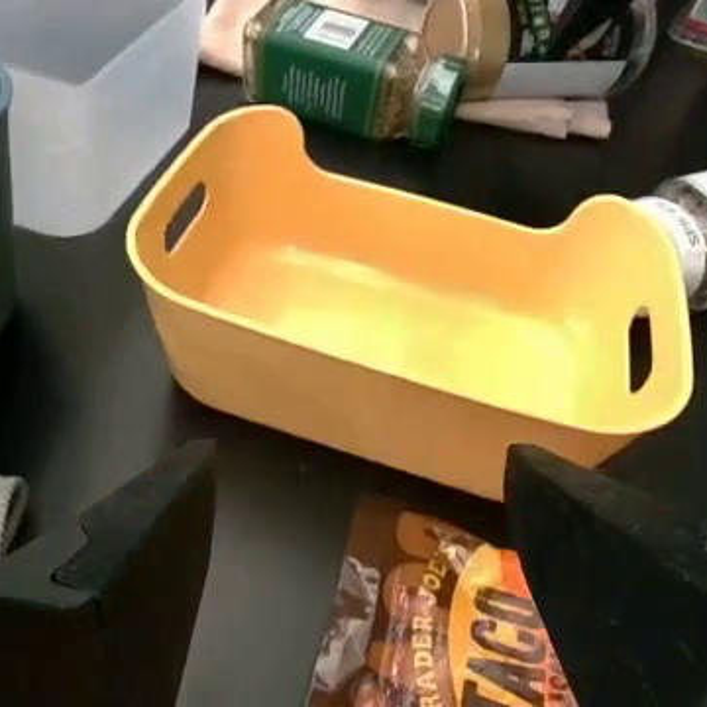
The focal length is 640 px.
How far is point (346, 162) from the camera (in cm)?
31.5
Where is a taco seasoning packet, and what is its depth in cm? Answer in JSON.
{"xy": [435, 641], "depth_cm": 16.5}
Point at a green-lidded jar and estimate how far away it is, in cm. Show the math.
Position in the image: (334, 65)
Edges: (244, 41), (457, 104)
Size in the image = sqrt((457 - 244)**2 + (104 - 41)**2) = 222 px
Real size ~ 10.8 cm
Distance = focal length * real size / size in the image = 640 * 10.8 / 222 = 31.1 cm
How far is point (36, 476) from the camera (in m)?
0.20
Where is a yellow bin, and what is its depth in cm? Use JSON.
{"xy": [395, 325], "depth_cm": 24.2}
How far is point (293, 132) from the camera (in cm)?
22.7
